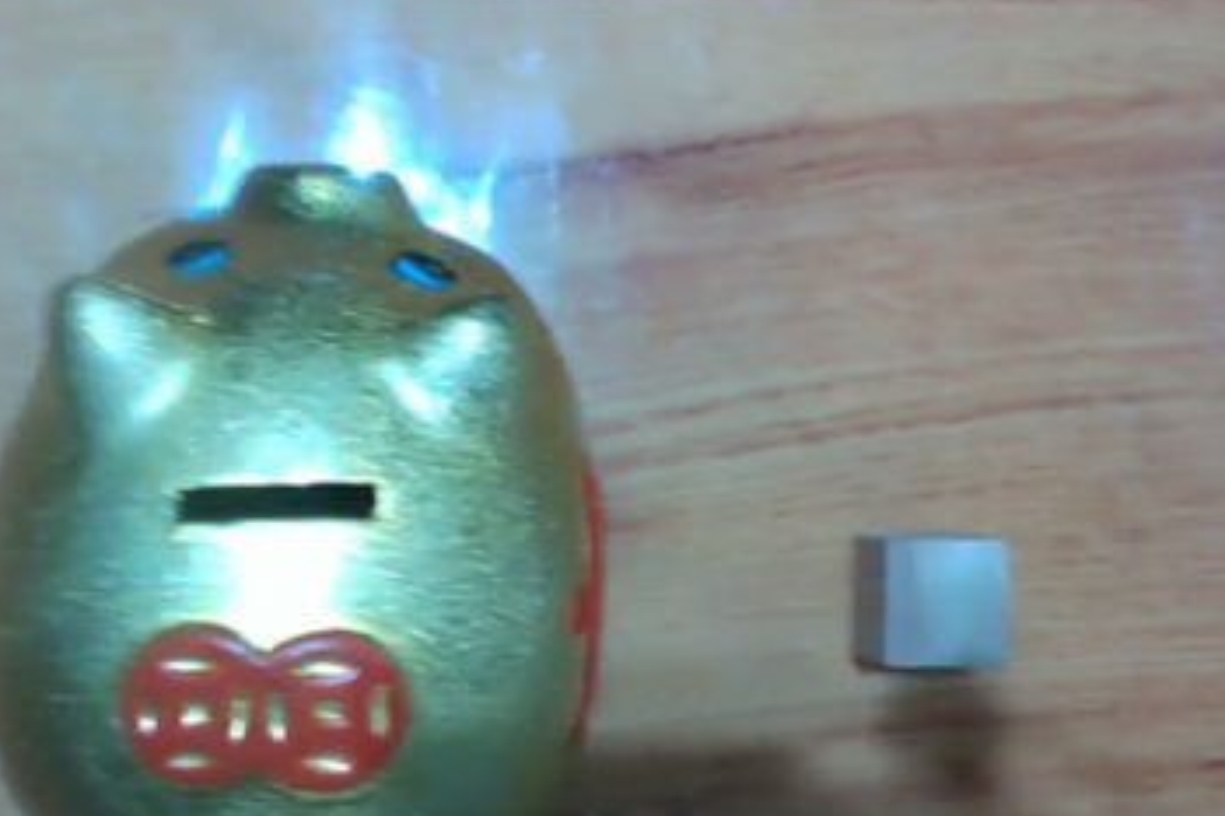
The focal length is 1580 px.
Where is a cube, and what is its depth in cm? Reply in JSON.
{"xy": [932, 607], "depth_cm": 36.7}
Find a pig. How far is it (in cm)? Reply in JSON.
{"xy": [285, 607], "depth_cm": 27.8}
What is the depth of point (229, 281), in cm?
30.2
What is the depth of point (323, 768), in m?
0.279
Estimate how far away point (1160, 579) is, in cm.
39.8
